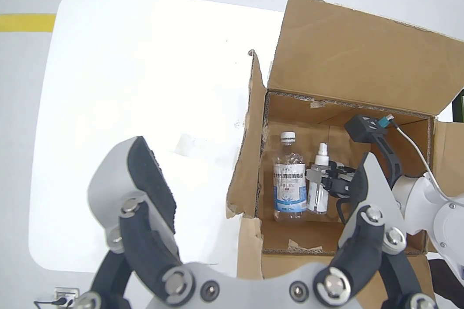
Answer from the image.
<question>Can I get the width of the printed label seen at (x=290, y=189)? I need it in millimeters. Digits only.</question>
<answer>59</answer>
<question>Need the closer of the printed label seen at (x=290, y=189) and the box seen at (x=340, y=62) to the camera.</question>
<answer>box</answer>
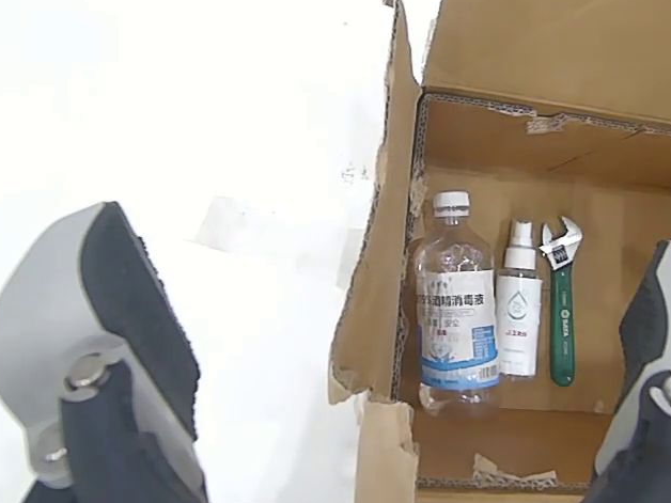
<question>Can I get the width of the bottle seen at (x=453, y=264)? I need it in millimeters. Digits only.</question>
<answer>60</answer>
<question>Need the closer of the printed label seen at (x=458, y=350) and the box seen at (x=639, y=68) to the camera.</question>
<answer>box</answer>
